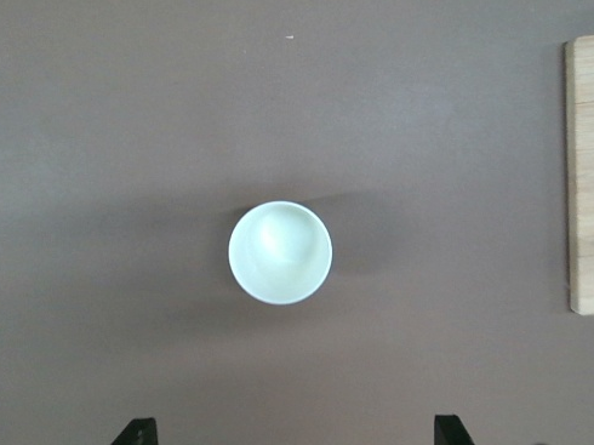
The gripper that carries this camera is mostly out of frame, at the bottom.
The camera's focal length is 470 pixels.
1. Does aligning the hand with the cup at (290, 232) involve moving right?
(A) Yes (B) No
(B)
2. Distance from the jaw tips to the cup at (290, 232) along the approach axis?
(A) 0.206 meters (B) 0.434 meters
(A)
